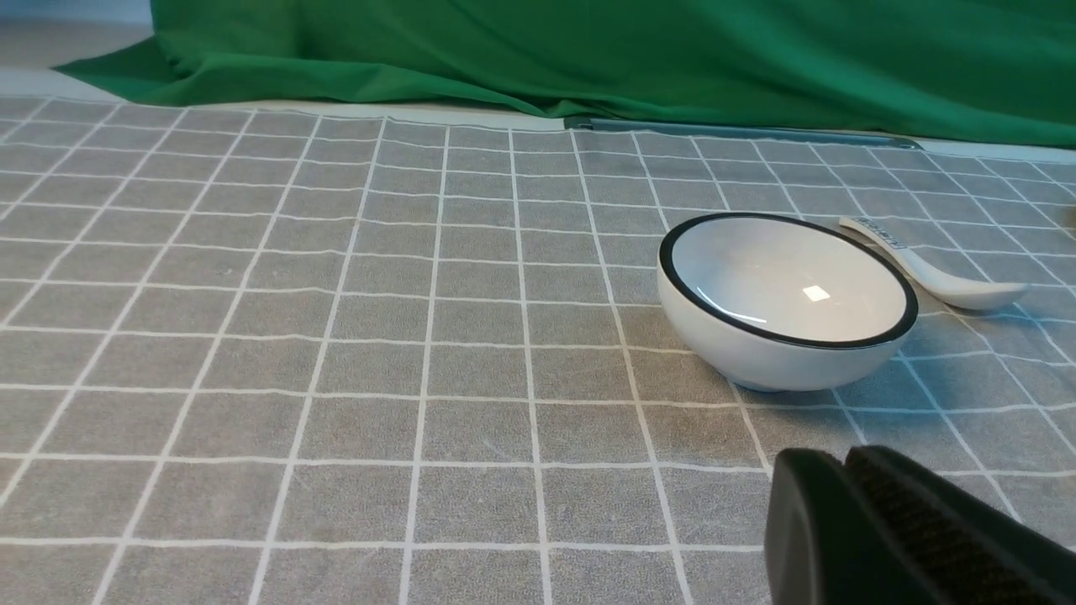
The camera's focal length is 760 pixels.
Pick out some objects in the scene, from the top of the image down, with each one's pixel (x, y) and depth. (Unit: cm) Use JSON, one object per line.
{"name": "green cloth", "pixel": [984, 71], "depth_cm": 62.5}
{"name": "white spoon", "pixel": [954, 291], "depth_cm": 42.3}
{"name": "white bowl", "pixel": [772, 302], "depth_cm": 37.2}

